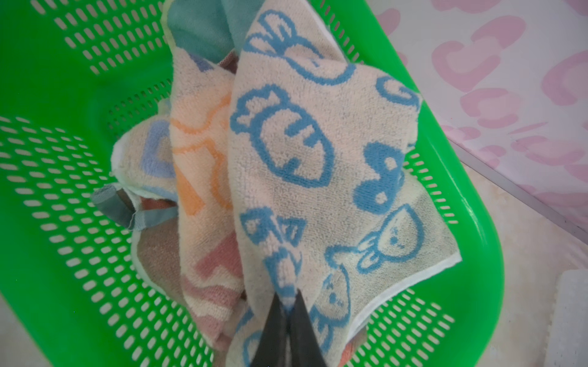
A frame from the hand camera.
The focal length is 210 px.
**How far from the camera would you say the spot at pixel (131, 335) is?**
11.5cm

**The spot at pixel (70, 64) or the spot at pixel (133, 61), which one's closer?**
the spot at pixel (70, 64)

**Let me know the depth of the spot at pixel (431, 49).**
22.6cm

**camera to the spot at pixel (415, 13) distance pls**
20.5cm

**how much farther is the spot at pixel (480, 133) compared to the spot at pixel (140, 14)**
12.6cm

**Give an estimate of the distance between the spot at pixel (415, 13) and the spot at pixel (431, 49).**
4.3cm

